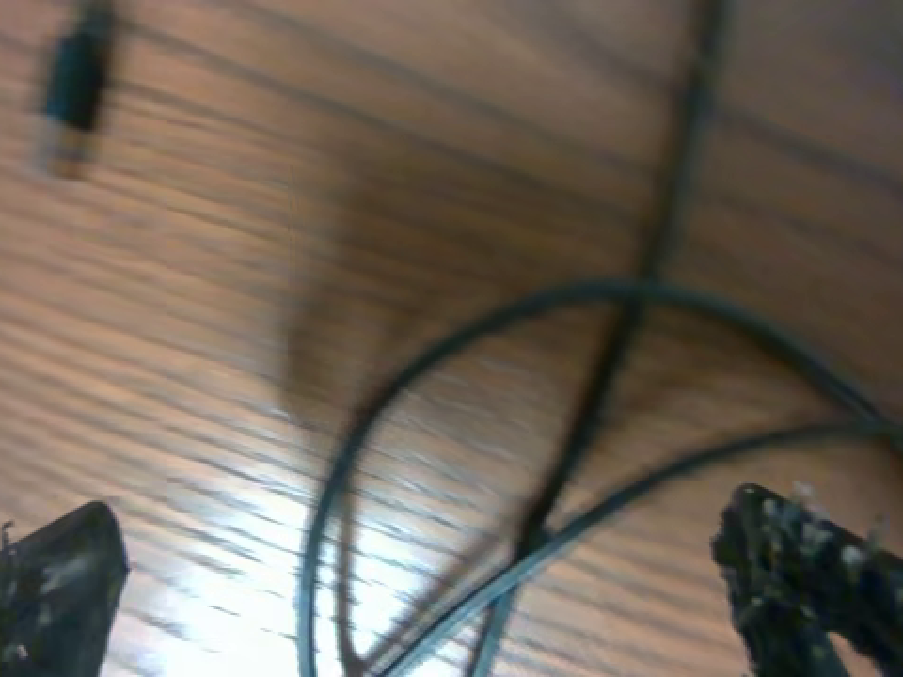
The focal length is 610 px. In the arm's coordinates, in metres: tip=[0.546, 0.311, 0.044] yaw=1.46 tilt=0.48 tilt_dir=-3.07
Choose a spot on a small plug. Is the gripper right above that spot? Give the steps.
Small plug: pixel (79, 68)
Spot straight below the gripper: (421, 496)
Error right in the image: about -0.083 m
Error up in the image: about 0.100 m
Image right, in the arm's axes = (cos(yaw), sin(yaw)) = (cos(1.46), sin(1.46)) = (0.111, 0.994)
Image up, in the arm's axes = (-sin(yaw), cos(yaw)) = (-0.994, 0.111)
Move = error right * image right + error up * image up = -0.083 * (0.111, 0.994) + 0.100 * (-0.994, 0.111) = (-0.109, -0.071) m
Target = tip + move = (0.546, 0.311) + (-0.109, -0.071) = (0.437, 0.240) m
Distance to move = sqrt((-0.109)^2 + (-0.071)^2) = 0.130 m
Lined up (within 0.02 m)? 0.130 >= 0.02, so no
